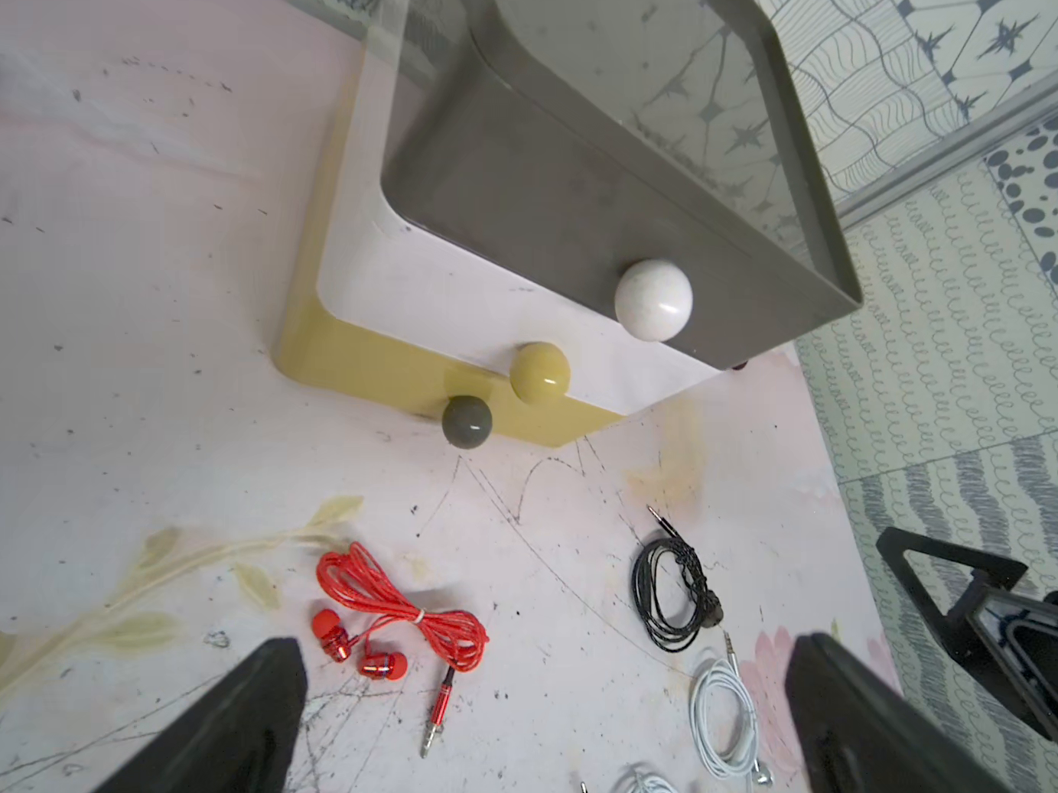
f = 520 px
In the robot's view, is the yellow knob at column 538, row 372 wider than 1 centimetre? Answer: yes
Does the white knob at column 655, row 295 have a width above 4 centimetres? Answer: no
